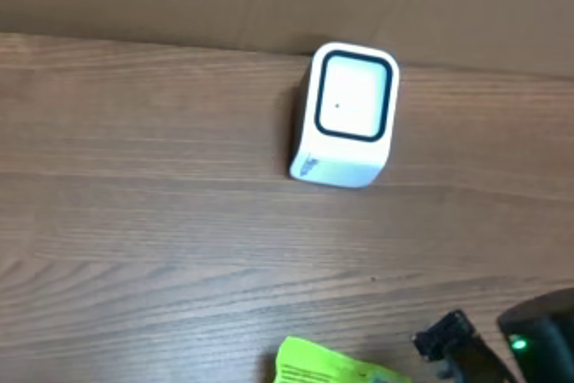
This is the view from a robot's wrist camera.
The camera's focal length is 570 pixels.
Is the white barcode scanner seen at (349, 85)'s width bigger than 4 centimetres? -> Yes.
